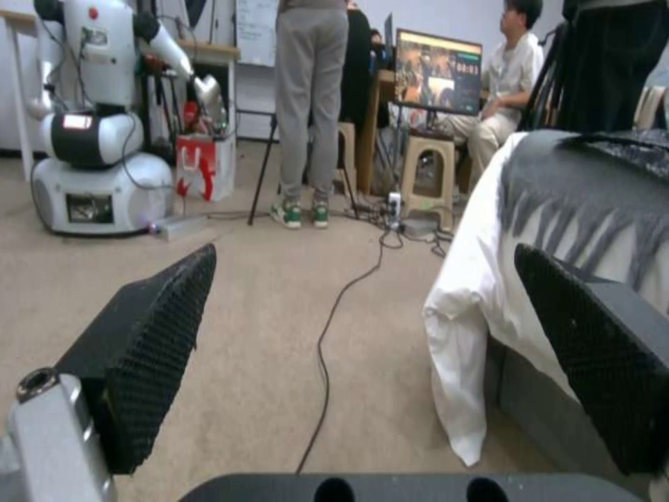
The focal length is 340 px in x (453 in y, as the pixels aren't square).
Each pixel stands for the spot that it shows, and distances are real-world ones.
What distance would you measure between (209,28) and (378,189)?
181.7cm

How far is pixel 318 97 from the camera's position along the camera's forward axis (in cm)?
171.4

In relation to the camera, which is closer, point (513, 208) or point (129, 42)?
point (513, 208)

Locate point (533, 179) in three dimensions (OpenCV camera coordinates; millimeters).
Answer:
(393, -105, 677)

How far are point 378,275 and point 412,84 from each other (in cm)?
98.1

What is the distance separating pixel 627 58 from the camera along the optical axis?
40.94 inches

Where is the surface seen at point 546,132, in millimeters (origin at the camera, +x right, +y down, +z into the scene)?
(447, -186, 722)

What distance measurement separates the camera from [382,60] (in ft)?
7.661

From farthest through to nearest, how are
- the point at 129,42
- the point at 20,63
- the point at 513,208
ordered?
the point at 20,63 → the point at 129,42 → the point at 513,208

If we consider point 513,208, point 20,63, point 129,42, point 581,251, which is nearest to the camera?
point 581,251

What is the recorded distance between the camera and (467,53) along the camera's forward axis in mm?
1969

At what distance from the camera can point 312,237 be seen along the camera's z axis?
1.734 meters

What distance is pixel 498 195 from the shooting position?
769 millimetres

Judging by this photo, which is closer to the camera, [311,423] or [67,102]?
[311,423]

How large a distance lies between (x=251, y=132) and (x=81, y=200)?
2225 millimetres

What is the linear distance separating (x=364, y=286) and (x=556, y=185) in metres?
0.810

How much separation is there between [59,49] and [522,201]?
1747mm

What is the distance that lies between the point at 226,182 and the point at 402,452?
5.642 ft

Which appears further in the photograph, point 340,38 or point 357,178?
point 357,178

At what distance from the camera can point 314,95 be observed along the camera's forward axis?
1.719m

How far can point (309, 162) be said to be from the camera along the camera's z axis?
1.856m

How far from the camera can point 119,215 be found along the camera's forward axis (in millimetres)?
1447

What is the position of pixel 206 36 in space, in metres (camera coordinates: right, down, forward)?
(-1.141, -1.397, 2.958)
